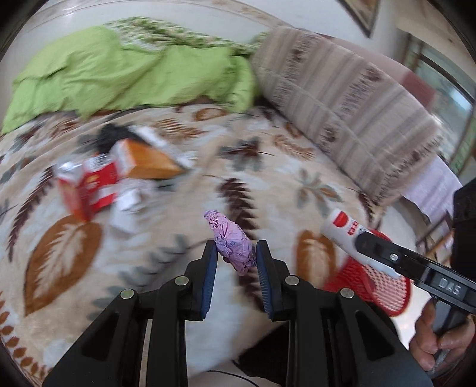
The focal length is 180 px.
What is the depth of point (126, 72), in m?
0.40
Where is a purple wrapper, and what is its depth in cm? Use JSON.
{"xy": [233, 245], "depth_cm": 11.2}
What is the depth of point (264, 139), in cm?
50.6
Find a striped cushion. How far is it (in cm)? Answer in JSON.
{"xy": [380, 136], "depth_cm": 35.4}
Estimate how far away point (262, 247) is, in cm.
11.1
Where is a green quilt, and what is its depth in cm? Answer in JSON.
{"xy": [131, 62], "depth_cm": 40.4}
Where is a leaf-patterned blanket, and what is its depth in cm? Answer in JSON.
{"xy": [256, 171], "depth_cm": 37.9}
